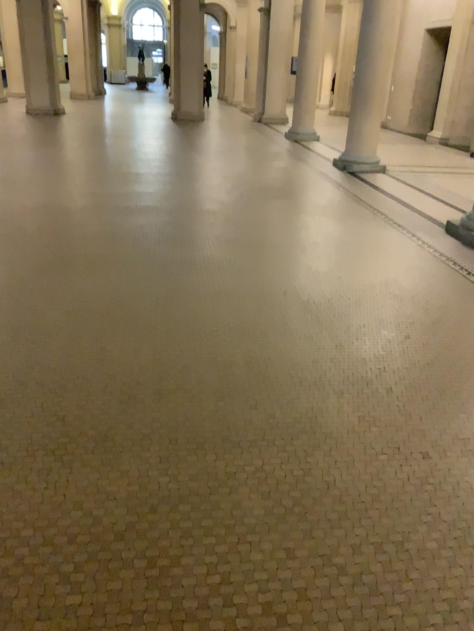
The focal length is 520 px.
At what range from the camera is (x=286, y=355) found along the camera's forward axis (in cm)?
312

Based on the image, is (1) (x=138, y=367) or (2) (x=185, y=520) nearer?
(2) (x=185, y=520)

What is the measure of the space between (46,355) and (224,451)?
4.22ft

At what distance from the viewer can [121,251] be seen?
4.66 meters

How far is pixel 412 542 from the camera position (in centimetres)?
188

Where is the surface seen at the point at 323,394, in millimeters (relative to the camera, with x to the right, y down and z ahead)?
(458, 450, 2744)

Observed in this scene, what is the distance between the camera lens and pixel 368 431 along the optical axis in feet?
8.10

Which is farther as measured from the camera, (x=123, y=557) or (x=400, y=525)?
(x=400, y=525)

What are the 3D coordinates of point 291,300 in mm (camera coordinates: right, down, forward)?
(409, -58, 3875)

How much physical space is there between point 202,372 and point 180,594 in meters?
1.36

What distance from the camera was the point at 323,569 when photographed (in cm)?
176

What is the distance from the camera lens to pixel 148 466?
2.18m

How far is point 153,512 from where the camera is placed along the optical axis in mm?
1952

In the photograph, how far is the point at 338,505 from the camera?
2.03 m

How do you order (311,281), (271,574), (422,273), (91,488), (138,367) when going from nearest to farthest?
(271,574), (91,488), (138,367), (311,281), (422,273)

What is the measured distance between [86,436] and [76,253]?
100 inches

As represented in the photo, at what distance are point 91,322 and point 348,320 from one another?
1717 millimetres

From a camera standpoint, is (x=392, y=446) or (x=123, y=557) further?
(x=392, y=446)

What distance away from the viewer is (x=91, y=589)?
1650 millimetres

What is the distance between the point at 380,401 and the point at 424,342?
0.82m

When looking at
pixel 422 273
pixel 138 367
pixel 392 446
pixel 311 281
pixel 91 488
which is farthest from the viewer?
pixel 422 273

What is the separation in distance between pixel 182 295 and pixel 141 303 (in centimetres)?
33

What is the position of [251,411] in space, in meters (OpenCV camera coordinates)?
(0.08, 0.51, 2.57)
